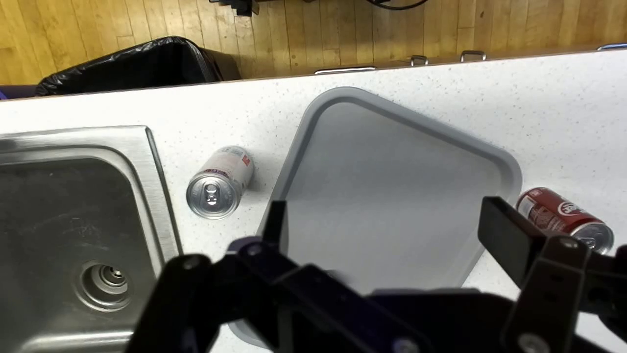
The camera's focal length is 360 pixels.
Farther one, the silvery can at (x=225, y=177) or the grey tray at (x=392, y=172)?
The grey tray is deeper.
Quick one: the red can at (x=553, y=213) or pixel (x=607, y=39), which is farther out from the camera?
Looks like pixel (x=607, y=39).
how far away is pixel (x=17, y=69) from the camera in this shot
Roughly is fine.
Roughly 1255 millimeters from the viewpoint.
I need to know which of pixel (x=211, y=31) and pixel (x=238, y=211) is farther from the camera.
Pixel (x=211, y=31) is farther.
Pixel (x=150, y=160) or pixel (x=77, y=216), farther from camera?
Pixel (x=77, y=216) is further away.
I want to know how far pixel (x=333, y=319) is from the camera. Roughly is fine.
The depth is 77 millimeters.
